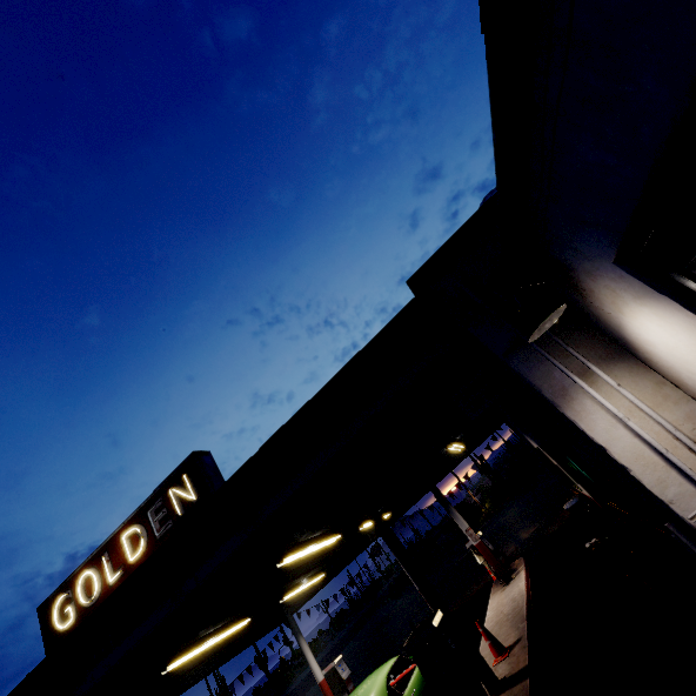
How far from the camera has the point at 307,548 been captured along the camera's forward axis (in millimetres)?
9132

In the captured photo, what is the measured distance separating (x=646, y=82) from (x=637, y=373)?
3.02m

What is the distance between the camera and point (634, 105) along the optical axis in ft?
5.68

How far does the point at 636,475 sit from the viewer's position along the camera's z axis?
355 cm

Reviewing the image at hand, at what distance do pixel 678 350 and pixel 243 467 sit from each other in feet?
16.2

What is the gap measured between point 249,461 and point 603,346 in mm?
4494

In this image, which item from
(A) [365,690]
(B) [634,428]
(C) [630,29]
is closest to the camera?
(C) [630,29]

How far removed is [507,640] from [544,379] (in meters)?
7.42

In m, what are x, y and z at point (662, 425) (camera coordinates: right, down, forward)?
(2.92, 0.70, 3.48)

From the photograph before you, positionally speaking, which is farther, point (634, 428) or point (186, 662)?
point (186, 662)

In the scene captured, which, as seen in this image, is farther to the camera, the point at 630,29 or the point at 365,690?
the point at 365,690

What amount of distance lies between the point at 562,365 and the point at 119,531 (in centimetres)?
951

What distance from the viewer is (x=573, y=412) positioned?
12.8 feet

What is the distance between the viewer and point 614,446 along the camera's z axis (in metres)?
3.68

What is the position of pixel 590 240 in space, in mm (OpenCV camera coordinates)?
(1859, -830, 2831)

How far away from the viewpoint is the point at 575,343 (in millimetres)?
4032

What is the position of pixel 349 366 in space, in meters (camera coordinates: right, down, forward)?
(0.03, 0.22, 4.95)

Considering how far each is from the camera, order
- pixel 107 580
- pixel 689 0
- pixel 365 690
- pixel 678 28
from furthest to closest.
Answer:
pixel 107 580 → pixel 365 690 → pixel 678 28 → pixel 689 0

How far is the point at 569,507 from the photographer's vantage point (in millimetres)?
10552

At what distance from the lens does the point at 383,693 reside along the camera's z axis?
708 centimetres

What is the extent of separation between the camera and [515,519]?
2452 centimetres

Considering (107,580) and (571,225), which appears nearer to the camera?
(571,225)

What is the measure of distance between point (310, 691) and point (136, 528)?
25.3 m
